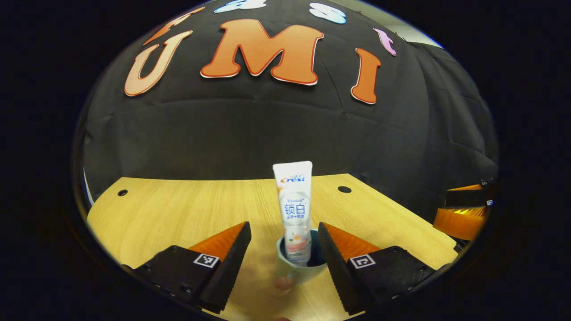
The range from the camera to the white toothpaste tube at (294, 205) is 12 centimeters.
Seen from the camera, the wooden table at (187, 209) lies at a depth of 32 centimeters.
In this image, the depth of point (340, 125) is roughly 58 centimeters.
